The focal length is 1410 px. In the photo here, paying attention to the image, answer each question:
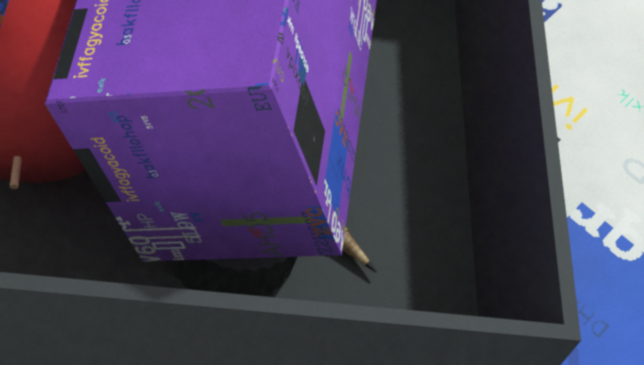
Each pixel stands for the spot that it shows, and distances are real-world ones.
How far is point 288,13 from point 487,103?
0.462ft

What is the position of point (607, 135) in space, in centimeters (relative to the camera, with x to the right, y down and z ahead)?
(10.8, -1.8, 53.3)

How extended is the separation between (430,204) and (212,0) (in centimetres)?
14.9

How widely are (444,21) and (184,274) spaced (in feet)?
0.515

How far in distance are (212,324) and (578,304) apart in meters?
0.160

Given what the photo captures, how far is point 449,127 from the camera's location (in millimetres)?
516

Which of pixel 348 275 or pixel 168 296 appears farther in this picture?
pixel 348 275

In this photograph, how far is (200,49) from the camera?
36.6 cm

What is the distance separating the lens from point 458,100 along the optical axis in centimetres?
52.3

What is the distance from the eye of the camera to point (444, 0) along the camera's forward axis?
1.798 ft

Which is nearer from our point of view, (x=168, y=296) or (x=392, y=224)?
(x=168, y=296)

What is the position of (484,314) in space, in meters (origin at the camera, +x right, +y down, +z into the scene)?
(0.054, 0.044, 0.469)

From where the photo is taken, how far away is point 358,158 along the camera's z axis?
50.0cm

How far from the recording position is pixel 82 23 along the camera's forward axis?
383 millimetres

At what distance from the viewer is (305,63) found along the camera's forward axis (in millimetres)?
383

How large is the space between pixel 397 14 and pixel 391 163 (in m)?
0.069

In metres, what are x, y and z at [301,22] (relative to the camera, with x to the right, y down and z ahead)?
(-0.006, -0.043, 0.380)

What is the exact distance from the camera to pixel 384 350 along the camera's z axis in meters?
0.399

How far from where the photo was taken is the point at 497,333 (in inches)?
15.36

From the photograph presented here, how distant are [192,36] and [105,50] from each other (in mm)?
24

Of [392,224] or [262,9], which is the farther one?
[392,224]
